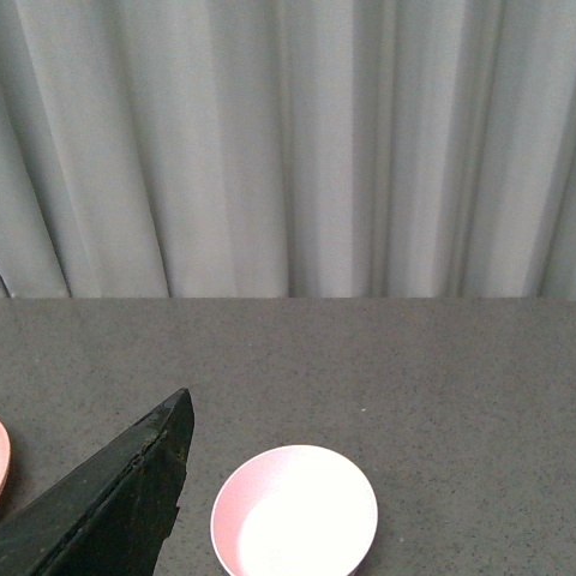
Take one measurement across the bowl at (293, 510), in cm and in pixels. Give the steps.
True size ~ 12.7 cm
Edges: (213, 510), (378, 510)
Apparent size = 378 - 213 = 165 px
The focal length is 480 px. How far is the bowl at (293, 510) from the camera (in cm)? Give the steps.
Distance from the camera = focal length * true size / apparent size = 480 * 12.7 / 165 = 36.9 cm
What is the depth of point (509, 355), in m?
0.582
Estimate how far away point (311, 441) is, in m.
0.470
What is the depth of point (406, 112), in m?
0.601
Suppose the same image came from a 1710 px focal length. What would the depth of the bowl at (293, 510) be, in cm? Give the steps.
Distance from the camera = focal length * true size / apparent size = 1710 * 12.7 / 165 = 131.6 cm
